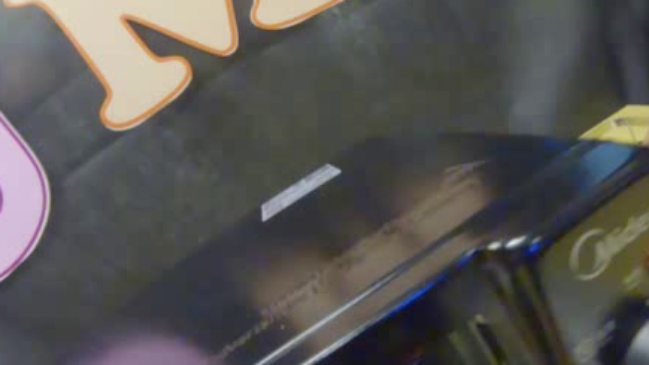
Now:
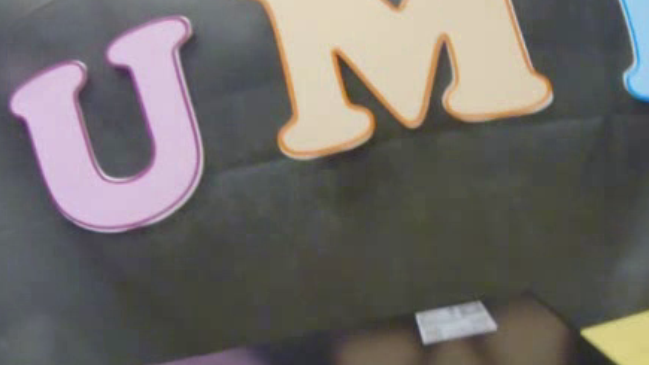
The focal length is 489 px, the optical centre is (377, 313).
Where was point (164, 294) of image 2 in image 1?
[72, 316]
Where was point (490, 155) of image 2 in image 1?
[323, 52]
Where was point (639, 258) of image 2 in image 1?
[528, 98]
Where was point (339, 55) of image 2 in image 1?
[130, 20]
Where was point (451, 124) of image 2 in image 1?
[269, 37]
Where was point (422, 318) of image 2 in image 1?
[268, 203]
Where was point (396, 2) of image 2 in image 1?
out of view
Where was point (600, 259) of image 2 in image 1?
[489, 119]
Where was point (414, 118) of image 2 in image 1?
[228, 46]
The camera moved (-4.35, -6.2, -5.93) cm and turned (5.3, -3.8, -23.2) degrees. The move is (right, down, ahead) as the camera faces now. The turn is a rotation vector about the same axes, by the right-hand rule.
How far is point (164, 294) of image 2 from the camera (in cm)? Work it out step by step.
Same point in image 1: (72, 316)
Lens distortion: too large to triangulate
Depth: about 63.0 cm
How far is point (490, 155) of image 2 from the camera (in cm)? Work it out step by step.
Same point in image 1: (323, 52)
Lens distortion: too large to triangulate
Depth: about 58.5 cm
